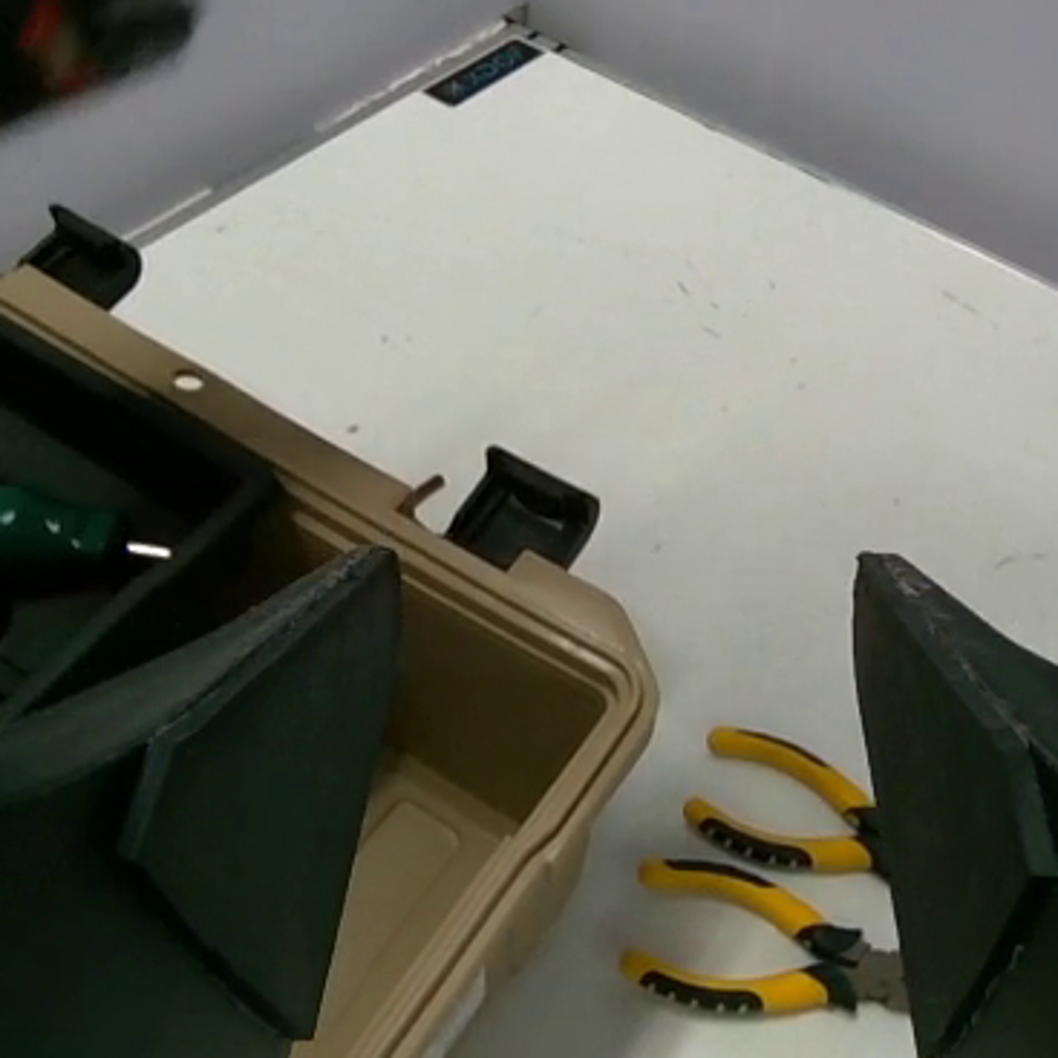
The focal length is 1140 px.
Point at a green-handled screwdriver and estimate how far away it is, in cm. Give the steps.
Pixel: (7, 531)
Edge pixels: (45, 582), (64, 503)
Size in pixels = sqrt((64 - 45)^2 + (582 - 503)^2) = 81 px
Physical size: about 2.9 cm
Distance = focal length * physical size / size in pixels = 1140 * 2.9 / 81 = 40.8 cm
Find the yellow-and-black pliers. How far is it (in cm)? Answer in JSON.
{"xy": [851, 972], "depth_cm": 46.5}
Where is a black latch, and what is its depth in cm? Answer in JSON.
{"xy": [85, 258], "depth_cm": 51.6}
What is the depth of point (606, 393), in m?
0.681
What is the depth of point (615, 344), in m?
0.709
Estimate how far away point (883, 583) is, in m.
0.130
